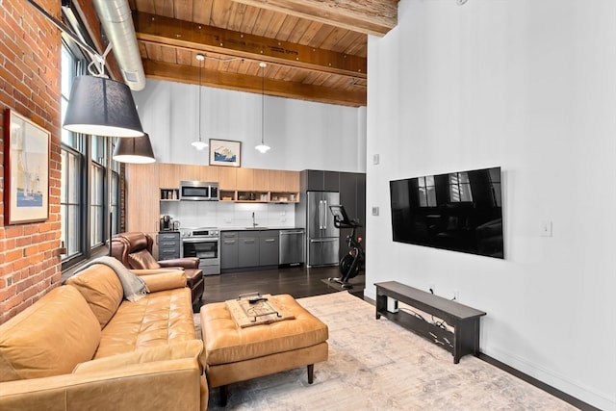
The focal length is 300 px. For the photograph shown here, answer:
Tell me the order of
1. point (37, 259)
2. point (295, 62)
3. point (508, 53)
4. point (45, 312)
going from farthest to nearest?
point (295, 62), point (508, 53), point (37, 259), point (45, 312)

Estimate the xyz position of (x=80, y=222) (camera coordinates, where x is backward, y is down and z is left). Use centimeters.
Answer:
(-316, 18, 242)

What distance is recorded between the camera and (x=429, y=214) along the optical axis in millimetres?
3229

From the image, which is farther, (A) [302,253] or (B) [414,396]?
(A) [302,253]

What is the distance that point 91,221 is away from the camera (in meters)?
3.48

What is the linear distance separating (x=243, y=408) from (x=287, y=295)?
107cm

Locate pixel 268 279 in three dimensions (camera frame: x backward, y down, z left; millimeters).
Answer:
(-5352, 1332, 718)

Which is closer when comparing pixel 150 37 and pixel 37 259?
pixel 37 259

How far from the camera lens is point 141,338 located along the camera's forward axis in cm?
210

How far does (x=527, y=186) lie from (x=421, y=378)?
1.73 metres

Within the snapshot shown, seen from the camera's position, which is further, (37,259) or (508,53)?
(508,53)

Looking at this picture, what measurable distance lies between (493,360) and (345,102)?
5.66 metres

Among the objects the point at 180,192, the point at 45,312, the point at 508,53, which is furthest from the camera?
the point at 180,192

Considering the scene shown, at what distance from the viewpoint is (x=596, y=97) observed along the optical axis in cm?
198

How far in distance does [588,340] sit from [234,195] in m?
5.61

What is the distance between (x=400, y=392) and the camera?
213cm

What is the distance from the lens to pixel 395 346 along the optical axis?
9.16ft

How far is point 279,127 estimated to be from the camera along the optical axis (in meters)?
6.77

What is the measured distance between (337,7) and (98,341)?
4.00 meters

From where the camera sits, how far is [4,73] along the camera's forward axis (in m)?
1.62

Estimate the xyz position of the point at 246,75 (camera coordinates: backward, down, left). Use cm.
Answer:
(-588, -256, 121)

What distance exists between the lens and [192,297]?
3.75 metres

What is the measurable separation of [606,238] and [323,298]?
308 cm
